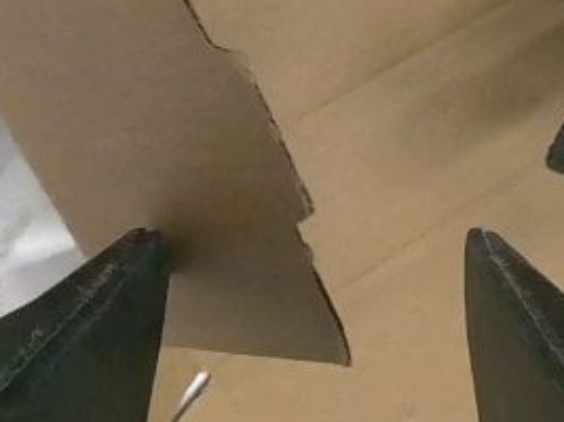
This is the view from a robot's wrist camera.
viewer distance to point (89,252) = 7.1 in
point (3,235) distance from lens = 8.5 in
range to point (343,224) = 9.8 in
depth of point (311,87) = 9.2 in
point (558,195) range from camera = 10.8 in
true distance point (246,231) to point (343,224) = 4.1 in
point (246,231) z-depth = 5.8 in
point-to-point distance point (89,252)–point (474,277) = 3.1 in
